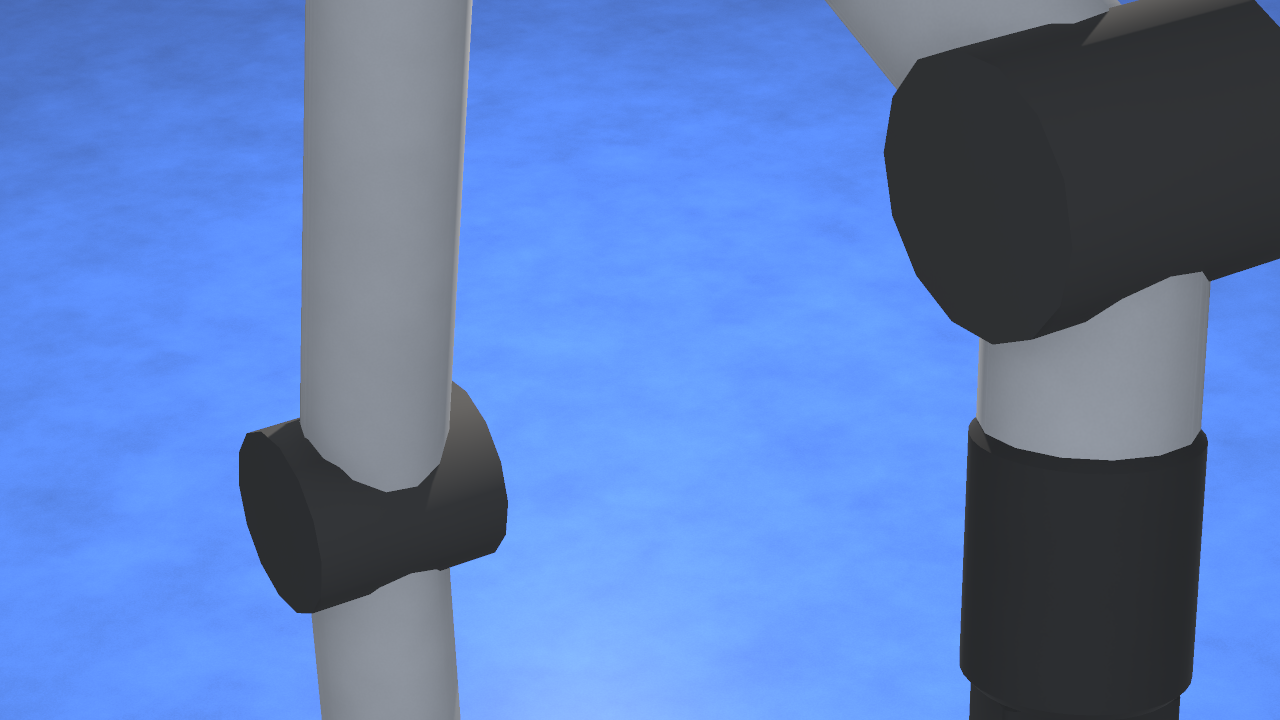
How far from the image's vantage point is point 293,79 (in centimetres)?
204.6

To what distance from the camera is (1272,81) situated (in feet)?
2.29

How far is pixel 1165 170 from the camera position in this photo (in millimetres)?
679

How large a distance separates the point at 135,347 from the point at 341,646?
1.899 feet

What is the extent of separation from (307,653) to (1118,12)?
0.74 meters

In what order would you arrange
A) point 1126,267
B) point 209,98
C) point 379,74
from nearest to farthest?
point 1126,267, point 379,74, point 209,98

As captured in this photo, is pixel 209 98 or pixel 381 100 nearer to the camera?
pixel 381 100

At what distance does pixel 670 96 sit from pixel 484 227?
249mm

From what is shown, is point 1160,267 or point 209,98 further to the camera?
point 209,98

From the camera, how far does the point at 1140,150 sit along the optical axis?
67.5 centimetres

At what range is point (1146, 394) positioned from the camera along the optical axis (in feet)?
2.32

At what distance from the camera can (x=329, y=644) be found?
1.13 meters

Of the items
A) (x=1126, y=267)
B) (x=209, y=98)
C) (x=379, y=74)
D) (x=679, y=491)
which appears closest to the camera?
(x=1126, y=267)

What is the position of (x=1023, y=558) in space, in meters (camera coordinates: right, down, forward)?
(0.098, 0.051, 0.722)

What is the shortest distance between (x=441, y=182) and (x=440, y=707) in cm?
24.5

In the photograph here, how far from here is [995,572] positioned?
0.73m

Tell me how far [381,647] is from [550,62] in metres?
1.00

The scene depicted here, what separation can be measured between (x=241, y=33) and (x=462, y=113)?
3.827ft

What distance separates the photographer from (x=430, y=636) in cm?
112.8

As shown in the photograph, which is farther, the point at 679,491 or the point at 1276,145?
the point at 679,491

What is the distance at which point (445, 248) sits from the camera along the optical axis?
3.381 feet

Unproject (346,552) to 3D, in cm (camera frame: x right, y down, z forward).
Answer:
(-11.2, 7.3, 107.7)

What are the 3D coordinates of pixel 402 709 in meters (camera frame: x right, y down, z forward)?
(-0.095, 0.140, 1.134)
